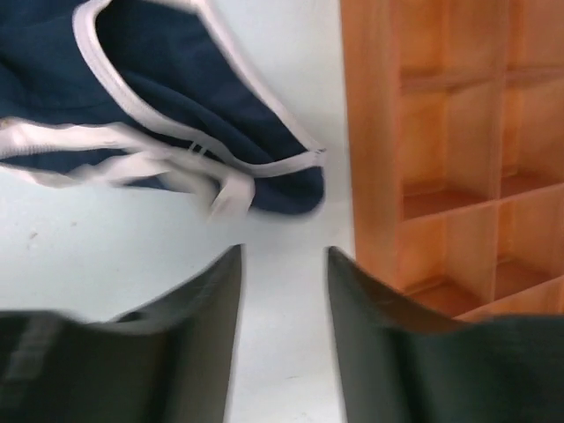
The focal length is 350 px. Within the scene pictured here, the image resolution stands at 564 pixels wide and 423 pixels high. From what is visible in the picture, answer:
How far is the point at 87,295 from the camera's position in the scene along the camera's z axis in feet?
0.666

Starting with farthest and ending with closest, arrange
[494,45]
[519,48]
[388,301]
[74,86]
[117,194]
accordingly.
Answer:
1. [519,48]
2. [494,45]
3. [117,194]
4. [74,86]
5. [388,301]

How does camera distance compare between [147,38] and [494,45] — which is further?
[494,45]

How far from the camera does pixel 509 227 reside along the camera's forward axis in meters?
0.323

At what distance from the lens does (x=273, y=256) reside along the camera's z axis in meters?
0.244

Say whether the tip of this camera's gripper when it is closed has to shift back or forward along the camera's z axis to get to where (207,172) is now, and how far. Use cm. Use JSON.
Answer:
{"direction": "forward", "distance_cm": 6.0}

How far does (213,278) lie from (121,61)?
142mm

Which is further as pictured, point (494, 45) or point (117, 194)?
point (494, 45)

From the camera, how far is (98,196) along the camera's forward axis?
194 mm

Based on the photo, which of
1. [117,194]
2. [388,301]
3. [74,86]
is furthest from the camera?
[117,194]

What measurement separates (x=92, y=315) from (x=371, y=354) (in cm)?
19.7

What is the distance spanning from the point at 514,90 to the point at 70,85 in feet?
1.061

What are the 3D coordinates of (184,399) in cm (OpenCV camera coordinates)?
(-2.0, 3.7, 6.9)

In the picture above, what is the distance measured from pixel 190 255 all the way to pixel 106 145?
3.20 inches

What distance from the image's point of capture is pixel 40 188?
0.600 feet

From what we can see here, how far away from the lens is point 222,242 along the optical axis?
0.746ft

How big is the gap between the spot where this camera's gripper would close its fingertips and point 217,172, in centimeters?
8.5

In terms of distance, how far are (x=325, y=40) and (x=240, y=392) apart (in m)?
0.257

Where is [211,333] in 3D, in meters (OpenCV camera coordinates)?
(-0.018, 0.029, 0.083)

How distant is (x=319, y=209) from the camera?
0.249 meters

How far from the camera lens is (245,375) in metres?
0.255

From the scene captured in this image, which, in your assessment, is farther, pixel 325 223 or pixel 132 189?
pixel 325 223

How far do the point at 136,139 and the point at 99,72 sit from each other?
0.038 m

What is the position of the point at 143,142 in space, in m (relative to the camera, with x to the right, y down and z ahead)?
(-0.081, -0.041, 0.195)

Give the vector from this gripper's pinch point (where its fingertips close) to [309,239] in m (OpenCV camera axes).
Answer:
(0.018, 0.002, 0.102)

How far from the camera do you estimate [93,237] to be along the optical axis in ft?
0.649

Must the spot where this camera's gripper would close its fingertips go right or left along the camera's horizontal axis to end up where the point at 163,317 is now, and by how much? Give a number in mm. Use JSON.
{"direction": "left", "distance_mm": 25}
